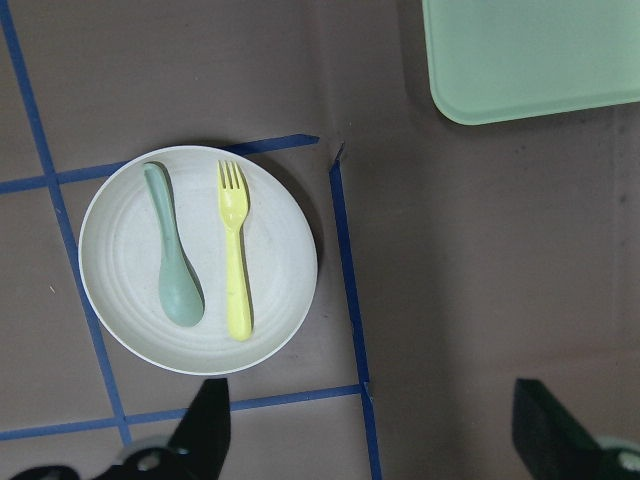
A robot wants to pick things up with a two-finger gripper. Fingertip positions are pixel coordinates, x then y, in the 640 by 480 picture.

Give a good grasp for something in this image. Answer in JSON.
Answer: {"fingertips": [[209, 261], [257, 232]]}

